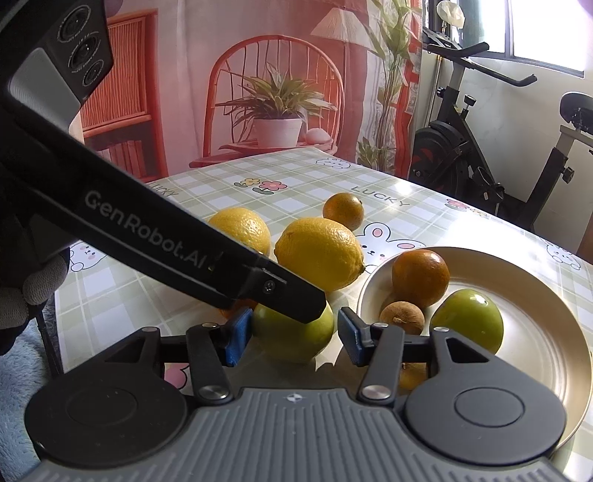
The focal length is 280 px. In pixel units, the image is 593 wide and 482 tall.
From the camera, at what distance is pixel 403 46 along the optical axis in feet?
2.649

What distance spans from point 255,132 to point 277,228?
50.2cm

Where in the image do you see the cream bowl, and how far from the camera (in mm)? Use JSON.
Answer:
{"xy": [516, 271], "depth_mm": 190}

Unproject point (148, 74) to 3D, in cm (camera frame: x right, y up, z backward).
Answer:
(-34.7, 40.8, -50.4)

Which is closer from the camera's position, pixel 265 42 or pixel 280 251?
pixel 280 251

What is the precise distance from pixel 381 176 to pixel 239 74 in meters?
0.455

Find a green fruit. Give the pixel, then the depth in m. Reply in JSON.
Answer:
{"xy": [292, 334], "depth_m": 0.120}

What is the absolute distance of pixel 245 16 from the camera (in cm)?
52.9

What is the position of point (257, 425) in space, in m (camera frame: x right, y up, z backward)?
(-0.007, -0.036, -0.047)

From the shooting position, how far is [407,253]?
0.193m

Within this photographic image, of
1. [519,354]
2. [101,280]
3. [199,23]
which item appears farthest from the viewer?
[199,23]

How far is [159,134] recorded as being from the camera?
23.25 inches

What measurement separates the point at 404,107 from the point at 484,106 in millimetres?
489

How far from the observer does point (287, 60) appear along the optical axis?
2.093 ft

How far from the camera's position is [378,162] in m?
1.054

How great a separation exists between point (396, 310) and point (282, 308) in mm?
85

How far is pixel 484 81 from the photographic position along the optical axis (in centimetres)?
94.3

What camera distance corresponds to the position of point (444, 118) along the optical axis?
3.316 ft

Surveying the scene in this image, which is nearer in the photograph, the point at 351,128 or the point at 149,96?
the point at 149,96
